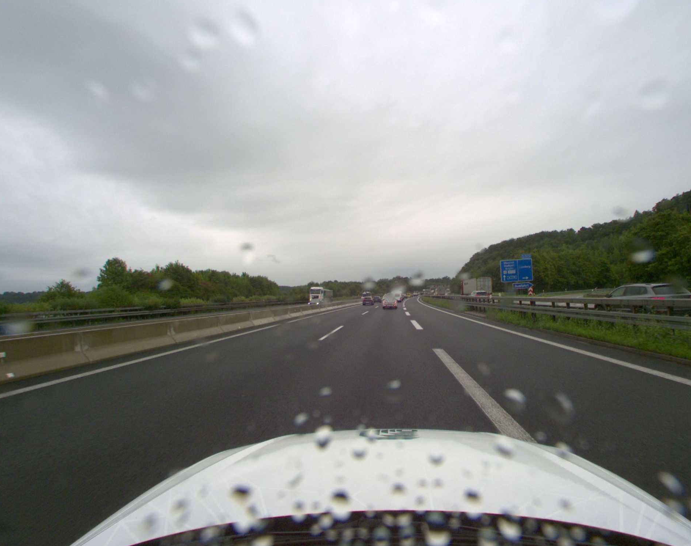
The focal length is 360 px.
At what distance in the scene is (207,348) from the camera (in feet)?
38.8

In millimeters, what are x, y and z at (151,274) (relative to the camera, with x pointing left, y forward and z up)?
(42183, 84308, -581)

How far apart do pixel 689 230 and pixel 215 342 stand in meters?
42.0

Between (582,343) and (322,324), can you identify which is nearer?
(582,343)

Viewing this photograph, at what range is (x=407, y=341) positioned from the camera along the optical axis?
37.6ft

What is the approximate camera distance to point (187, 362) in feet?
29.5

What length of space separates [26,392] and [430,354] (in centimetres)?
804

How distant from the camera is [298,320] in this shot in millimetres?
24608

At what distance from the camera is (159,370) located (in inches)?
318

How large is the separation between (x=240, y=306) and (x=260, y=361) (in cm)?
4787

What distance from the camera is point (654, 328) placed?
7.86 m

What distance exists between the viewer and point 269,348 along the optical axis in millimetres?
11052

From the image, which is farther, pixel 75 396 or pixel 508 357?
pixel 508 357

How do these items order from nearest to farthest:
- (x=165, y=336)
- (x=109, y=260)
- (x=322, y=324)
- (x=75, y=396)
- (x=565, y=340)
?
(x=75, y=396) < (x=565, y=340) < (x=165, y=336) < (x=322, y=324) < (x=109, y=260)

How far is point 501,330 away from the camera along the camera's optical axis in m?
13.9

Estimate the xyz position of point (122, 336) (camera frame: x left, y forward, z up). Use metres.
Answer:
(6.22, 10.74, -1.82)

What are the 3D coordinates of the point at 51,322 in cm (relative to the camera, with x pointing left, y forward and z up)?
(1991, 2660, -349)

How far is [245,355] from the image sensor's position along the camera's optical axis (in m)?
9.90

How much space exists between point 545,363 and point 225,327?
533 inches

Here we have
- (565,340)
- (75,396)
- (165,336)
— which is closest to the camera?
(75,396)

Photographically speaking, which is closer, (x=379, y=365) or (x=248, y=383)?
(x=248, y=383)

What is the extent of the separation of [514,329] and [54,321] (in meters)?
29.5

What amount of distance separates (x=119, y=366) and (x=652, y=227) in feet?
152
